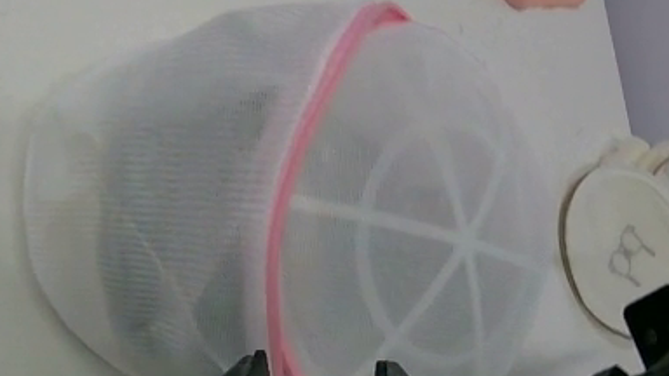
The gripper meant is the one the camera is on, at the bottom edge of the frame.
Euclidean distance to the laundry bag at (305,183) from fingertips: 7 centimetres
